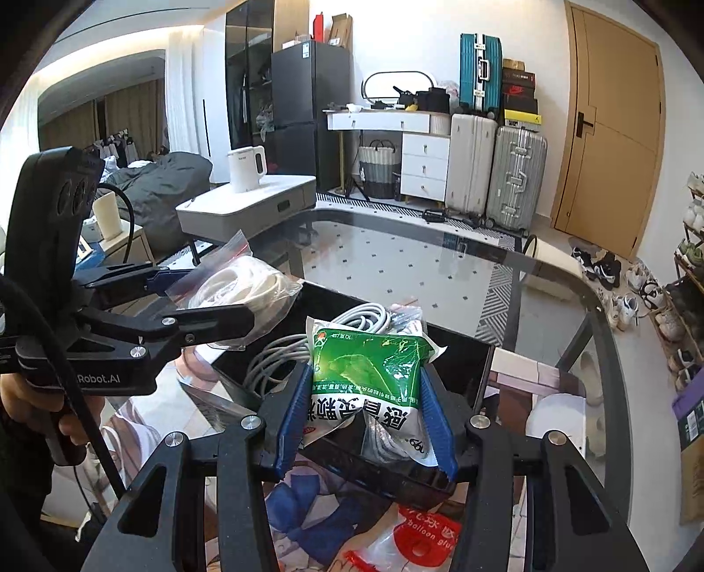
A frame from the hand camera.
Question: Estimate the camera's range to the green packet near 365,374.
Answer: 11.3 cm

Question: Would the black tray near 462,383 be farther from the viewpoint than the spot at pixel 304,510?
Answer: Yes

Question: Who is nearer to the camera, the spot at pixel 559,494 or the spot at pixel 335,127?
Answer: The spot at pixel 559,494

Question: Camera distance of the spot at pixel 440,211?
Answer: 181.7 cm

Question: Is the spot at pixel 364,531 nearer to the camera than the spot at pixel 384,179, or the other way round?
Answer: The spot at pixel 364,531

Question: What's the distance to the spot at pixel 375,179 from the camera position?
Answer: 198.1 cm

